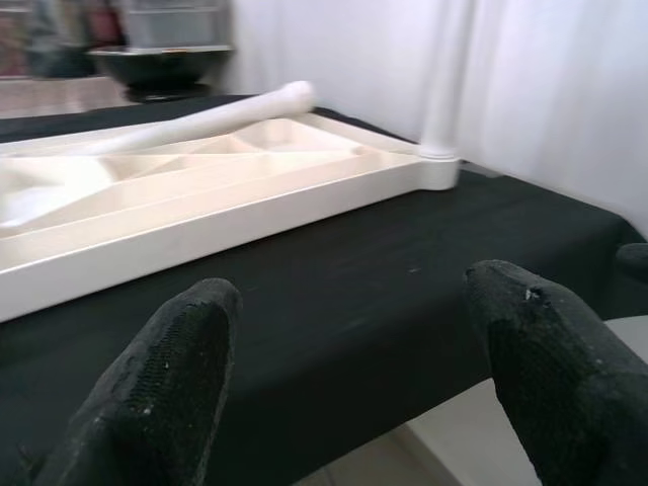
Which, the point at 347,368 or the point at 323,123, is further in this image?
the point at 323,123

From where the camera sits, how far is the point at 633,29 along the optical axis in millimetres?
414

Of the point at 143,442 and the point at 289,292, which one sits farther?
the point at 289,292

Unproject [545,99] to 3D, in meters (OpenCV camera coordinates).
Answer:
(0.264, -0.177, 0.512)

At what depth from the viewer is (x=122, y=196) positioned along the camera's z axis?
1.326ft

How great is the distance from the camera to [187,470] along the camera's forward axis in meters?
0.07

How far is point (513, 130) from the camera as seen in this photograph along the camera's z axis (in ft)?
1.84

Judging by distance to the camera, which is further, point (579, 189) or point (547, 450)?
point (579, 189)

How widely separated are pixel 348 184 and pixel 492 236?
0.15 meters

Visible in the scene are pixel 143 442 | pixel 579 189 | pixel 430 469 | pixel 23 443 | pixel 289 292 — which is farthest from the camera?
pixel 430 469

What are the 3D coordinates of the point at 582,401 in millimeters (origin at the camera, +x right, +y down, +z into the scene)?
(37, 23, 61)

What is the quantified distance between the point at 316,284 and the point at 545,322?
26.4cm

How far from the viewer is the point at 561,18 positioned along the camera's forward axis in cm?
47.2

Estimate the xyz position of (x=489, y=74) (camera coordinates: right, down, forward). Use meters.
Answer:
(0.220, -0.235, 0.578)

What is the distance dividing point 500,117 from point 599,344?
580 mm

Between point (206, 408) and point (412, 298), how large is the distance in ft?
0.84

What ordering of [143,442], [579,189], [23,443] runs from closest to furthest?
[143,442] → [23,443] → [579,189]

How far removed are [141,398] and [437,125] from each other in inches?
19.69

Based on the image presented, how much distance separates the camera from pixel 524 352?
0.07m

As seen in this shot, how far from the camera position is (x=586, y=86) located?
0.47 metres

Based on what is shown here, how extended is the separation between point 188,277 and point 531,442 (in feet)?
0.98

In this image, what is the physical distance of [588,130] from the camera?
0.47m

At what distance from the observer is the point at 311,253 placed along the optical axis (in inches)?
14.50
